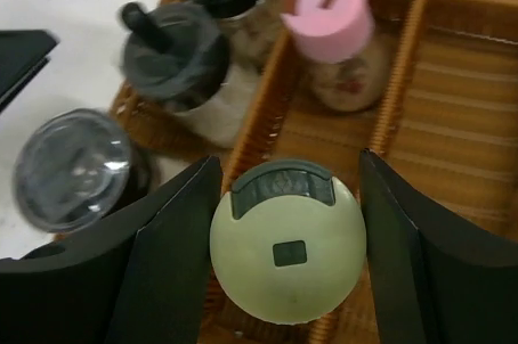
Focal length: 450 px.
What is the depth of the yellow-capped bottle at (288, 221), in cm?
12.6
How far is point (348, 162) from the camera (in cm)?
32.6
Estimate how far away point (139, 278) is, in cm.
7.3
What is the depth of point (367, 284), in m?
0.296
